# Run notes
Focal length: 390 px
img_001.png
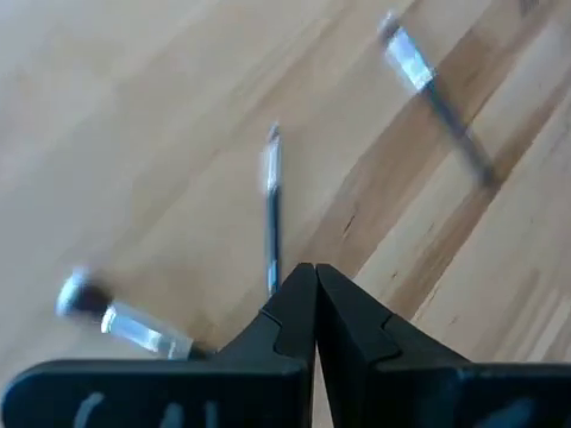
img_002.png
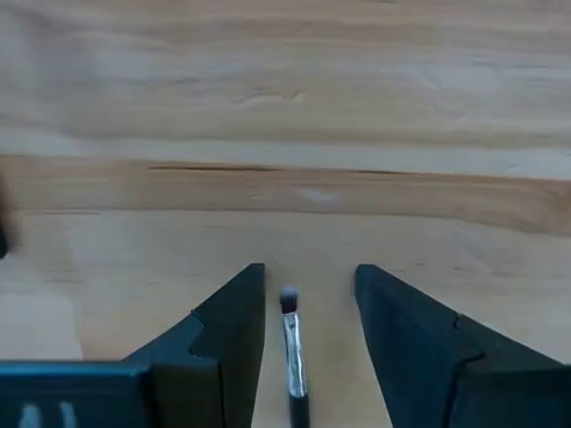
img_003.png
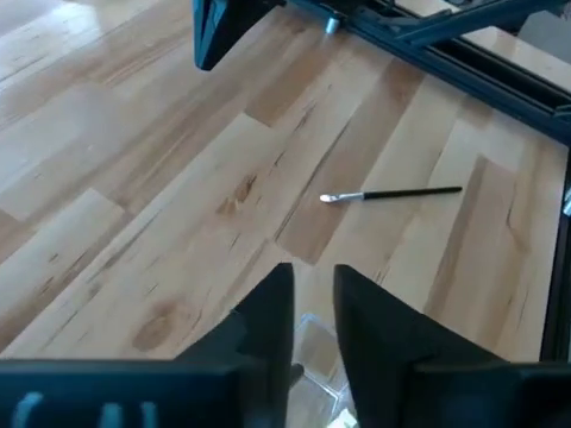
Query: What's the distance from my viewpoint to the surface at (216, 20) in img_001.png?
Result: About 246 mm.
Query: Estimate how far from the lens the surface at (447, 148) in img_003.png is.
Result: About 406 mm.
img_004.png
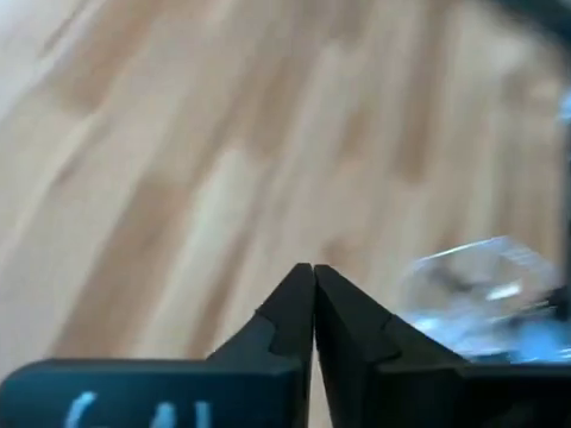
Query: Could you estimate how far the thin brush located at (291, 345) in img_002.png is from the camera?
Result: About 117 mm.
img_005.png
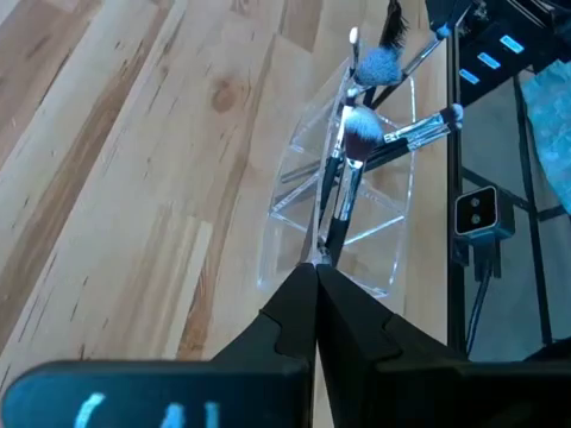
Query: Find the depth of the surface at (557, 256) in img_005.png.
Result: About 2067 mm.
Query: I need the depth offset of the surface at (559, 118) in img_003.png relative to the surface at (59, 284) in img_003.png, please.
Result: About 187 mm.
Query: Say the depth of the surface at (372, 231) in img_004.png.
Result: About 322 mm.
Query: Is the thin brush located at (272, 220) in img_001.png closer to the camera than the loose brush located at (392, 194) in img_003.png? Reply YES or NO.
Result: YES.
